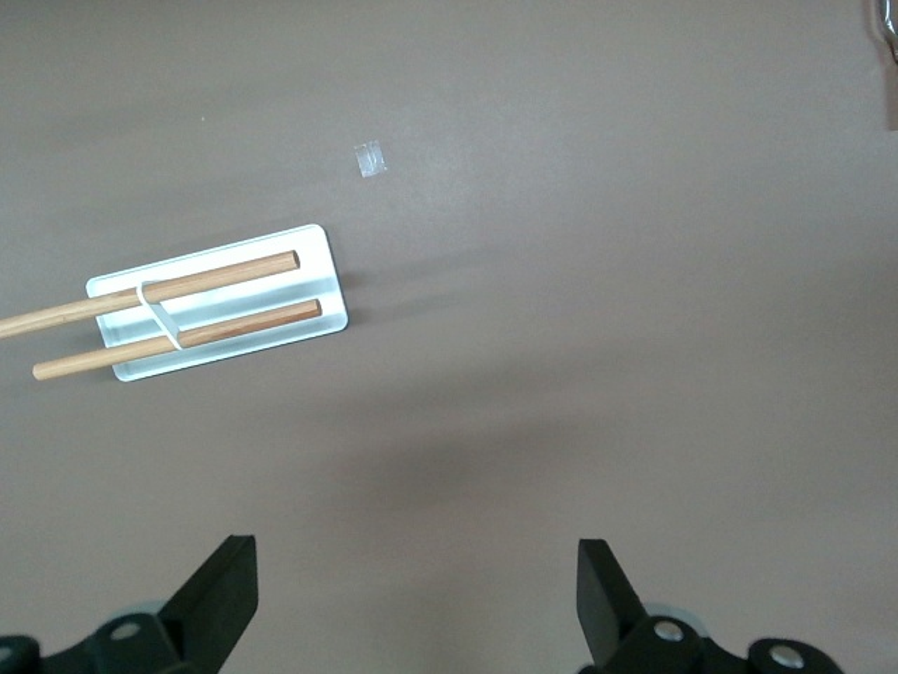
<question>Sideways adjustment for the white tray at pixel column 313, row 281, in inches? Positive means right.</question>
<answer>-5.0</answer>
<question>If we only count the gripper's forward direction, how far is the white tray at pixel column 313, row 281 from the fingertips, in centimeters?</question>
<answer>37.6</answer>
